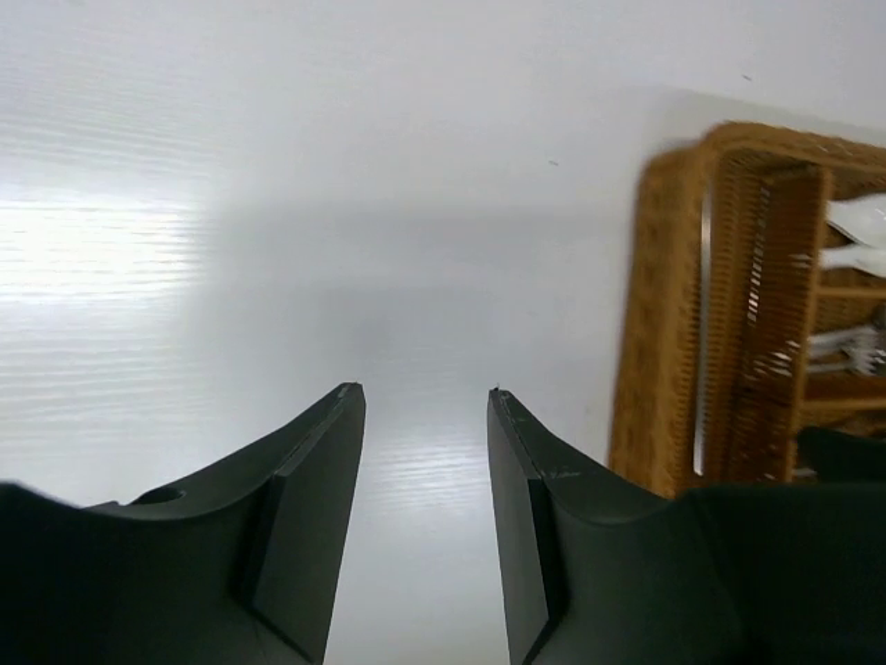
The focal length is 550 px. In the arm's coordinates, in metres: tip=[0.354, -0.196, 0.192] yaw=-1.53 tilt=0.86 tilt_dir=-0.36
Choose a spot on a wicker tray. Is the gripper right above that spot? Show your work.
Wicker tray: at (770, 179)
Going straight down, the gripper lands at: (306, 335)
Error right in the image ~ 0.340 m
Error up in the image ~ 0.109 m
Image right, in the arm's axes = (cos(yaw), sin(yaw)) = (cos(-1.53), sin(-1.53)) = (0.041, -0.999)
Image up, in the arm's axes = (-sin(yaw), cos(yaw)) = (0.999, 0.041)
Move = error right * image right + error up * image up = 0.340 * (0.041, -0.999) + 0.109 * (0.999, 0.041) = (0.123, -0.335) m
Target = tip + move = (0.354, -0.196) + (0.123, -0.335) = (0.477, -0.531) m
Distance to move = sqrt(0.123**2 + (-0.335)**2) = 0.357 m
Lined up (within 0.02 m)? 0.357 >= 0.02, so no
